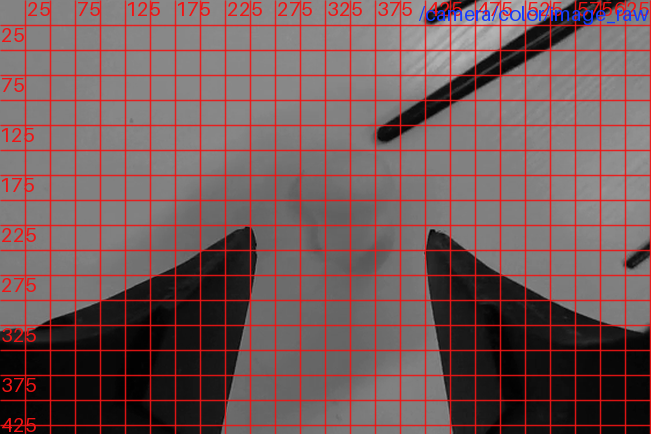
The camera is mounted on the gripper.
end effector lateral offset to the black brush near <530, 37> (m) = right by 0.08
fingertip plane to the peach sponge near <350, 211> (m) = 0.03
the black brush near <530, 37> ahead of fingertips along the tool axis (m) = 0.09
